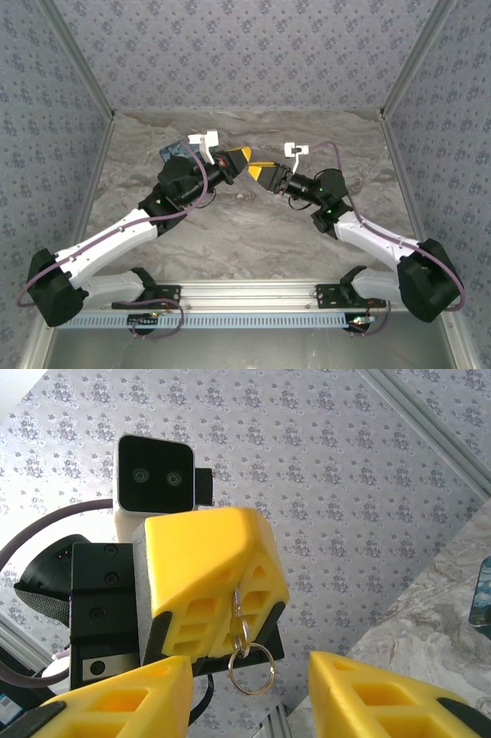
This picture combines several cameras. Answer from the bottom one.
1. whats closer to the camera pixel 106,520 or pixel 128,522
Answer in JSON.
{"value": "pixel 128,522"}
2. whats closer to the camera pixel 308,655 or pixel 325,700
Answer in JSON.
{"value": "pixel 325,700"}
3. How far off is pixel 370,630 from whoever took this picture in mm? Answer in JSON.
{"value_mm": 654}
4. What's the distance from my viewpoint to pixel 236,712 in mm? Answer in JSON.
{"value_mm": 706}
